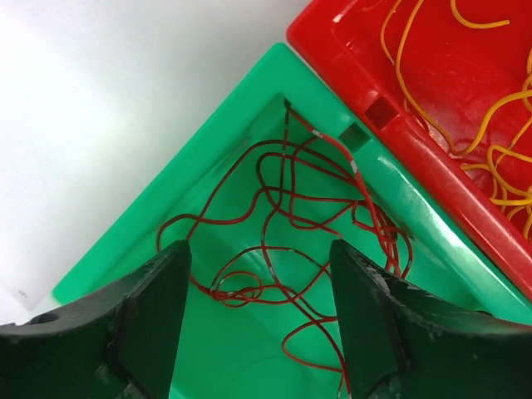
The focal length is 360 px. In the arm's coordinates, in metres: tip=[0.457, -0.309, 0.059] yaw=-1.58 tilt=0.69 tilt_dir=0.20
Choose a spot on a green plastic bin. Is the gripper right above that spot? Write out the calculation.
Green plastic bin: pixel (233, 365)
Going straight down, the gripper lands at: (273, 219)
Gap right in the picture ≈ -0.013 m
Gap up in the picture ≈ -0.057 m
Picture right, in the arm's axes = (cos(yaw), sin(yaw)) = (cos(-1.58), sin(-1.58)) = (-0.009, -1.000)
Picture up, in the arm's axes = (-sin(yaw), cos(yaw)) = (1.000, -0.009)
Move = gap right × picture right + gap up × picture up = -0.013 × (-0.009, -1.000) + (-0.057) × (1.000, -0.009) = (-0.057, 0.014) m
Goal = tip + move = (0.457, -0.309) + (-0.057, 0.014) = (0.400, -0.295) m
Length of the move = √((-0.057)² + 0.014²) = 0.059 m
Lined up (within 0.02 m)? 0.059 ≥ 0.02, so no
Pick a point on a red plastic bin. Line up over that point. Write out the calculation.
Red plastic bin: pixel (462, 68)
Going straight down, the gripper lands at: (273, 219)
Gap right in the picture ≈ 0.085 m
Gap up in the picture ≈ 0.073 m
Picture right, in the arm's axes = (cos(yaw), sin(yaw)) = (cos(-1.58), sin(-1.58)) = (-0.009, -1.000)
Picture up, in the arm's axes = (-sin(yaw), cos(yaw)) = (1.000, -0.009)
Move = gap right × picture right + gap up × picture up = 0.085 × (-0.009, -1.000) + 0.073 × (1.000, -0.009) = (0.072, -0.086) m
Goal = tip + move = (0.457, -0.309) + (0.072, -0.086) = (0.529, -0.395) m
Length of the move = √(0.072² + (-0.086)²) = 0.112 m
Lined up before the move (within 0.02 m)? 0.112 ≥ 0.02, so no
